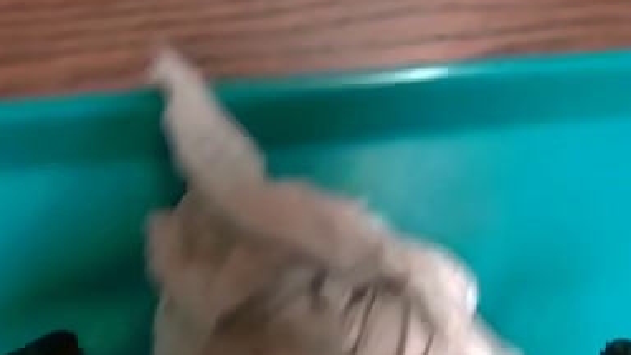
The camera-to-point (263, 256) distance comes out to 0.09 m.
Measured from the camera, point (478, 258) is 0.13 m away.
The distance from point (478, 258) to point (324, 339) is 0.06 m.
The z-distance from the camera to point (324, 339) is 0.08 m.
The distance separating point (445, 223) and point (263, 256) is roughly 0.06 m.
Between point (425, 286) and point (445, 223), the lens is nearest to point (425, 286).
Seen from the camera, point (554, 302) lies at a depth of 0.13 m.
